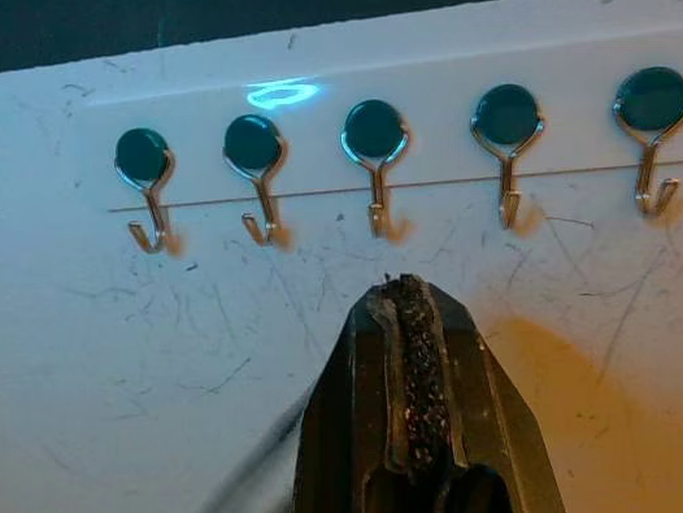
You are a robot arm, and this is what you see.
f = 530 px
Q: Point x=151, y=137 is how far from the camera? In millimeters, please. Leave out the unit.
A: 170
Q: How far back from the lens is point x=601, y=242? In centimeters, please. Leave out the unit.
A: 14.3
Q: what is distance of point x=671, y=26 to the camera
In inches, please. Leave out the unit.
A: 5.1
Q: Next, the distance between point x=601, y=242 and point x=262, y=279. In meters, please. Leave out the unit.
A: 0.101
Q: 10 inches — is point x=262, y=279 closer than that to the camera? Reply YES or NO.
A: YES
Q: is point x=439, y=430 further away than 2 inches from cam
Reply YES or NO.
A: YES
